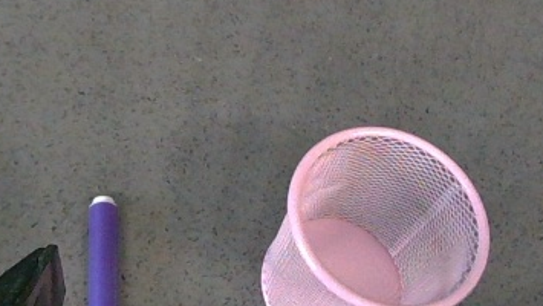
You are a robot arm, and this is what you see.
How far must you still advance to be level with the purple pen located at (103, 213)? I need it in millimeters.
196 millimeters.
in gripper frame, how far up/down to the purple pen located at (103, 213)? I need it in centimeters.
Down 13.1 centimeters.
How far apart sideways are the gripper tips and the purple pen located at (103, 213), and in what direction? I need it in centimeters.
Left 8.8 centimeters.
